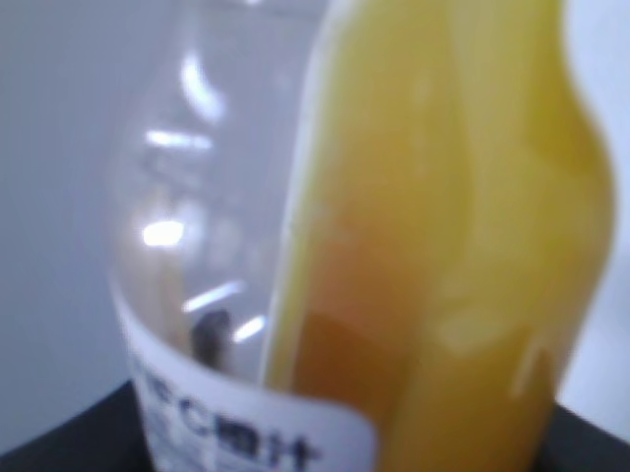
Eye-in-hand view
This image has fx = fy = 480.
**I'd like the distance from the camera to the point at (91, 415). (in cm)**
The point at (91, 415) sits about 7.5cm away.

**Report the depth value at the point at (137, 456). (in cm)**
It's roughly 6.5cm from the lens.

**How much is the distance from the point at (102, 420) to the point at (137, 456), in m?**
roughly 0.012m

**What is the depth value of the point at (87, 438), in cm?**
About 6.8cm.

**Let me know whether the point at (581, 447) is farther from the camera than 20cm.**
No.

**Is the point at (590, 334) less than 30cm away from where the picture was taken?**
Yes.

